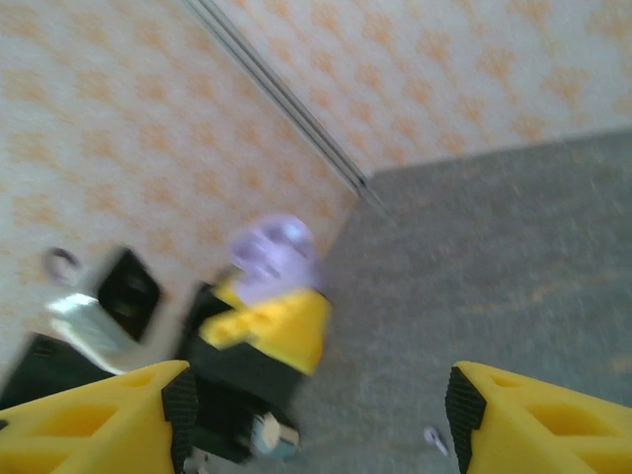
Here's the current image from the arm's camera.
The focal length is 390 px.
1. What's the distance from my viewpoint to the spot at (478, 92)?
(a) 61 centimeters
(b) 40 centimeters
a
2. Depth to the spot at (208, 114), please.
(a) 76 centimeters
(b) 36 centimeters
a
3. Work out how far the spot at (427, 396) is from the camera's viewpoint.
(a) 103 centimeters
(b) 48 centimeters
b
4. Does the spot at (370, 287) appear deeper in the image than the spot at (566, 424)?
(a) Yes
(b) No
a
5. How far away does the spot at (235, 37) sit from the point where this was shot?
(a) 45 centimeters
(b) 77 centimeters
(c) 16 centimeters
(d) 27 centimeters
b
